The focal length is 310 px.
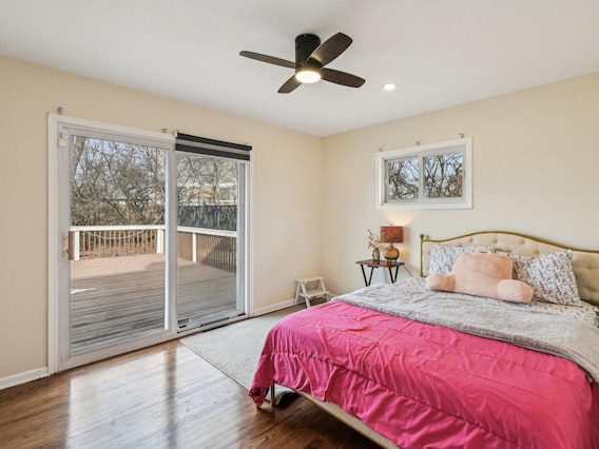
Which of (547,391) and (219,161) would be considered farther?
(219,161)

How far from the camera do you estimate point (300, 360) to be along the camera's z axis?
80.1 inches

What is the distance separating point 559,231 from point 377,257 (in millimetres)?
1953

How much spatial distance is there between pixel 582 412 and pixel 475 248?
2.06 meters

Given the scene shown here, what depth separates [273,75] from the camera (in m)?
2.80

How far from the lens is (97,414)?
222 cm

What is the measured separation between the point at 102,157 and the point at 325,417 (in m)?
3.02

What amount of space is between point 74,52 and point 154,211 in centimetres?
151

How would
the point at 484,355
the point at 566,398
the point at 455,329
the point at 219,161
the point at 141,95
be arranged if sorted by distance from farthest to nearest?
the point at 219,161 → the point at 141,95 → the point at 455,329 → the point at 484,355 → the point at 566,398

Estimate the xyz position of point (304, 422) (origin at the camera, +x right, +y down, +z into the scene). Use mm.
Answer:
(36, 1333, 2100)

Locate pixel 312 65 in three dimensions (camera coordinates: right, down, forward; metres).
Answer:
(0.09, -1.07, 2.10)

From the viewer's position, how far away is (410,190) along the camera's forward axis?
159 inches

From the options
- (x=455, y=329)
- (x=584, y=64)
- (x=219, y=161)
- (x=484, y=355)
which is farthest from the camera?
(x=219, y=161)

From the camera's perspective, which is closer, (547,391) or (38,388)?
(547,391)

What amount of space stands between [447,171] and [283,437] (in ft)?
10.5

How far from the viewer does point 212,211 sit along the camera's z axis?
3.87 meters

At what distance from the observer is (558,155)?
9.27 feet

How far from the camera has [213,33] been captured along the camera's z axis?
2.18 metres

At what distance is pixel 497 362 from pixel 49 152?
11.8 feet

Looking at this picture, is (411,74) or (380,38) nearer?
(380,38)

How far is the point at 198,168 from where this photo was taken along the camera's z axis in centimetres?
373

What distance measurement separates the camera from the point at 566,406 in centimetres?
123

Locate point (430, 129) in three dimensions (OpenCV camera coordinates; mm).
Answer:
(1598, -1158, 3710)
